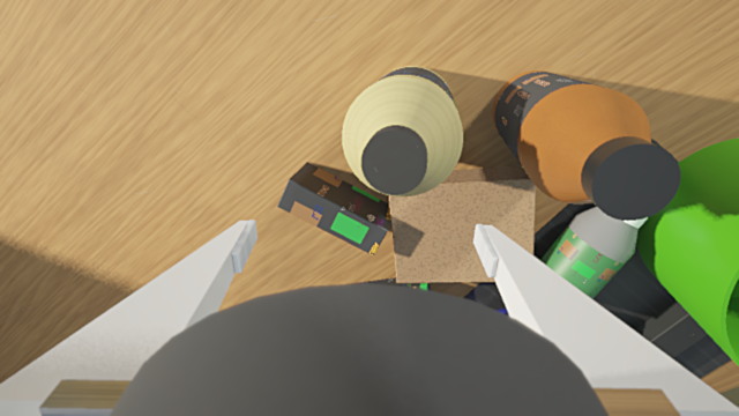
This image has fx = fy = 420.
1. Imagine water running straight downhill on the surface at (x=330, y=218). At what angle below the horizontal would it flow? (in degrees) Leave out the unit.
0
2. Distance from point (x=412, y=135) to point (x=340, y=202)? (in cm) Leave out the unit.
15
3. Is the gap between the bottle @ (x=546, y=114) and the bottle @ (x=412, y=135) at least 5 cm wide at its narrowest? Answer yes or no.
No
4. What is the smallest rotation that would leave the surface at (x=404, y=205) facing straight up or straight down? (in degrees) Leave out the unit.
0
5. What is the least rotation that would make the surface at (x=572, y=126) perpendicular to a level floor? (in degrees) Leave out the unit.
24
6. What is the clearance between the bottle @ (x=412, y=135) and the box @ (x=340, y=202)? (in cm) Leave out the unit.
5
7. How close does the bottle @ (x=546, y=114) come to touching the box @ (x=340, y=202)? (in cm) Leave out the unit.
10
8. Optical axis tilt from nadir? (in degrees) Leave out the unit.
23
